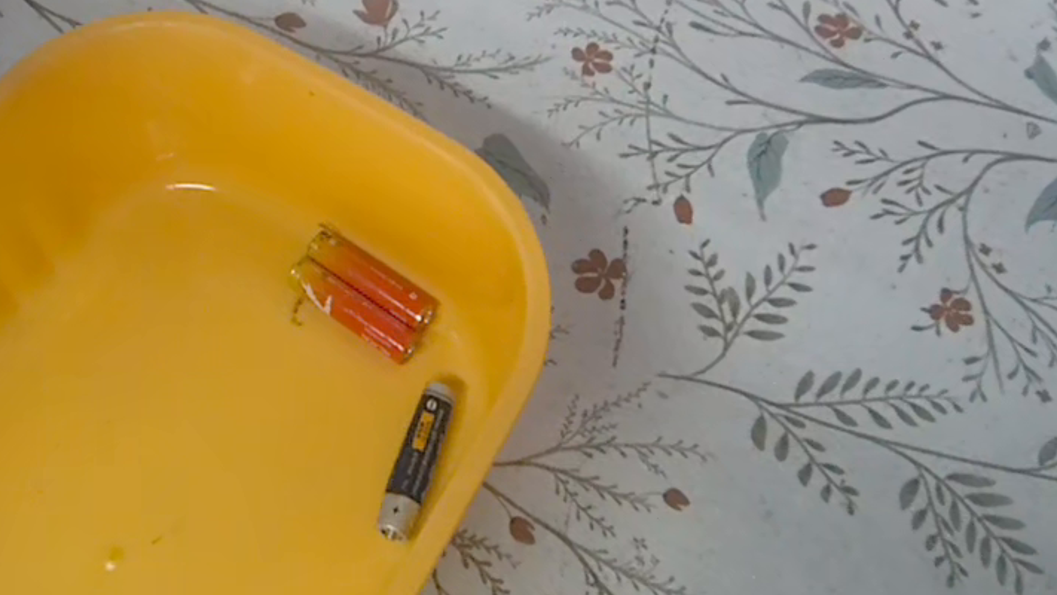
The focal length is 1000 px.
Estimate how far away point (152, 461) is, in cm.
28.8
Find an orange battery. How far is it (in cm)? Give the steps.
Location: (332, 249)
Opposite edges: (313, 239), (432, 317)
Size in pixels = √((432 - 313)² + (317 - 239)²) = 142 px
Physical size ≈ 4.4 cm
Depth = focal length · physical size / size in pixels = 1000 · 4.4 / 142 = 31.0 cm
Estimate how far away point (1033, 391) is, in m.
0.297
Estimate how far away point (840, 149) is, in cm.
33.9
